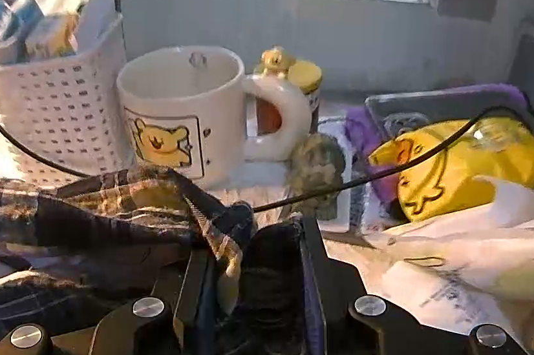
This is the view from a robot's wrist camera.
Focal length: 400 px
### If the aim is to nudge the white mug so it ends up further from the yellow tissue pack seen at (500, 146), should the gripper contact the white mug on its left or right side from the camera's perspective?
right

### Splitting the image with a vertical line between the yellow tissue pack and the white mug, is the white mug in the left or right part?
left

